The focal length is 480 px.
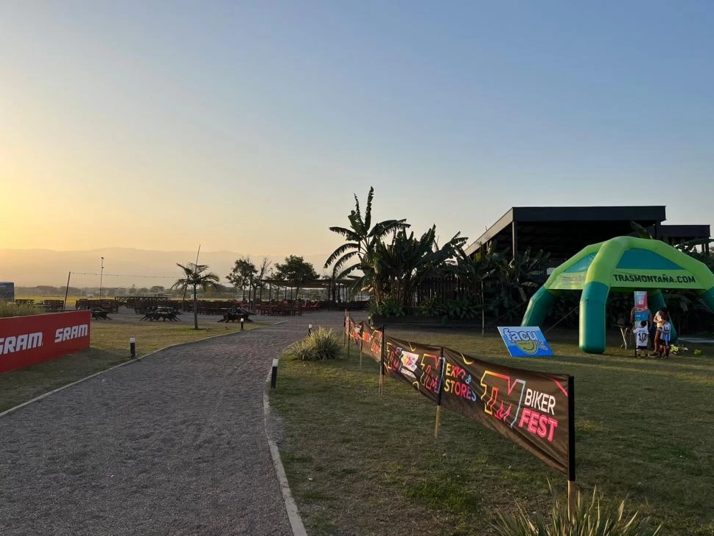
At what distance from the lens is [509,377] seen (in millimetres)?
4930

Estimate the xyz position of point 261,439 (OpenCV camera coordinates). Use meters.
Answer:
(-1.29, 2.33, 6.48)

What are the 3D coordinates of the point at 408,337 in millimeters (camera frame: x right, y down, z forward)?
(2234, 3008, 20594)

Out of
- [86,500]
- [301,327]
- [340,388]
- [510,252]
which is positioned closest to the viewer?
[86,500]

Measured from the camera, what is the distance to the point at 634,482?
4.89 m

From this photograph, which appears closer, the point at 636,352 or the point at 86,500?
the point at 86,500

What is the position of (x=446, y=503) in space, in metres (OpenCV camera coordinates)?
(0.83, 2.19, 4.42)

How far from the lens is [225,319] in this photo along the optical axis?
106 feet

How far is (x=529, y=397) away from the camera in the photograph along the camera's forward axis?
180 inches

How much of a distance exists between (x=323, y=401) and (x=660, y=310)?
38.2ft

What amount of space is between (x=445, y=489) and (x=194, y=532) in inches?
93.4

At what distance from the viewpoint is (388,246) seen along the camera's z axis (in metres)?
26.5

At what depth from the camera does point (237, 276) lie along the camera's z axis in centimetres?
6755

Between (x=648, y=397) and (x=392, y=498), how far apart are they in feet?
21.6

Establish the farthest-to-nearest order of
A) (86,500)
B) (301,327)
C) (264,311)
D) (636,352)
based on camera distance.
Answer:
(264,311) > (301,327) > (636,352) > (86,500)

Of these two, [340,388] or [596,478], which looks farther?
[340,388]

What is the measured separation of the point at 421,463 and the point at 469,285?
826 inches

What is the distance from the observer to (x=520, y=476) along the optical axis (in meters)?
5.05

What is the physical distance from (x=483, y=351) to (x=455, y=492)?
37.8ft

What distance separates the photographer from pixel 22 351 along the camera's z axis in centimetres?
1251

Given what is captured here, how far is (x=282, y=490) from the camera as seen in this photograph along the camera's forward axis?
4.72 meters

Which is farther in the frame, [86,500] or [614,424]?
[614,424]

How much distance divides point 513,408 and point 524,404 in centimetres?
23
